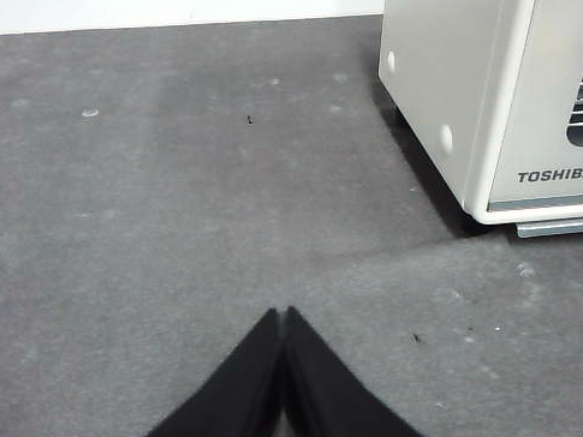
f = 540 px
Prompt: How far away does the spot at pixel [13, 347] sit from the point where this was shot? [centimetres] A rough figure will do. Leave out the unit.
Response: 27

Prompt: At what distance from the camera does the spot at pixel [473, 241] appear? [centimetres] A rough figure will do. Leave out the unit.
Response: 33

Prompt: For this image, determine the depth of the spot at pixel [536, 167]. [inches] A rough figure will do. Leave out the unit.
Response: 11

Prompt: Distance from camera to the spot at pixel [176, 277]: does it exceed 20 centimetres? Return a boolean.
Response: true

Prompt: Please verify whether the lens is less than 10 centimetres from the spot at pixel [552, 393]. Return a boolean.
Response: false

